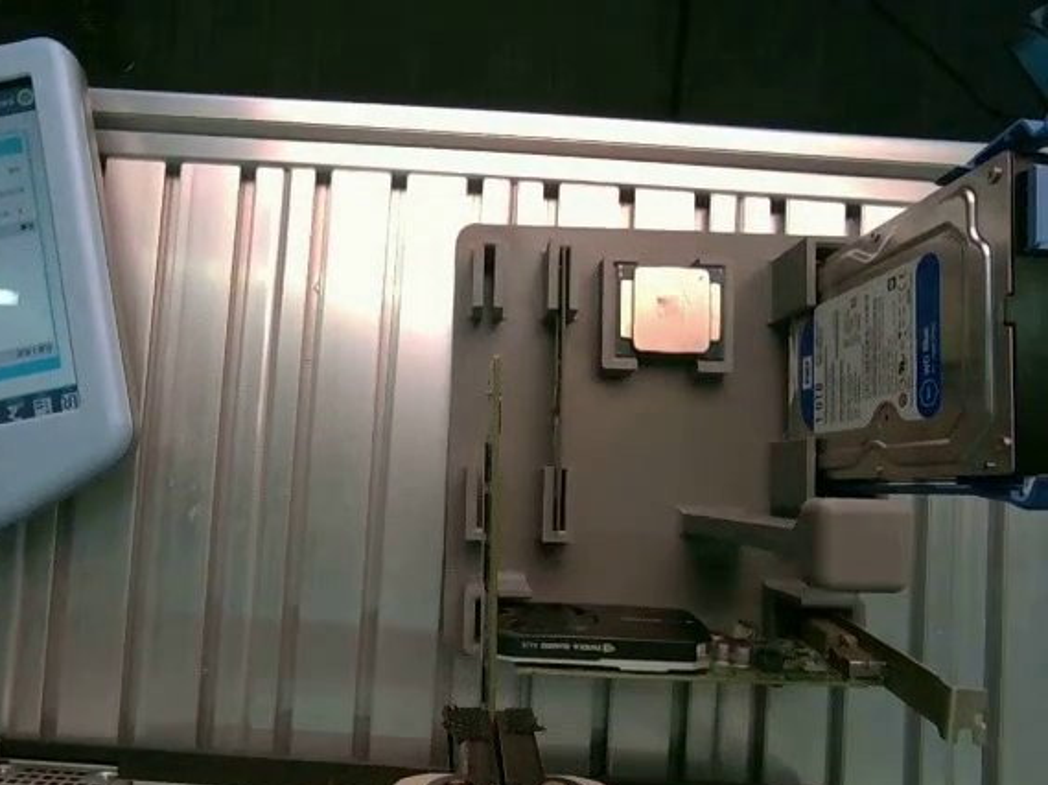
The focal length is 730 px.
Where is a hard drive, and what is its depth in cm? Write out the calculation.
Location: (907, 395)
Edge pixels: (918, 205), (918, 481)
Size in the image = 481 - 205 = 276 px
Real size ≈ 10.1 cm
Depth = focal length × real size / size in the image = 730 × 10.1 / 276 = 26.7 cm
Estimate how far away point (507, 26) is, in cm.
125.2
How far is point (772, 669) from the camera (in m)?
0.288
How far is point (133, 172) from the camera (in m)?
0.375
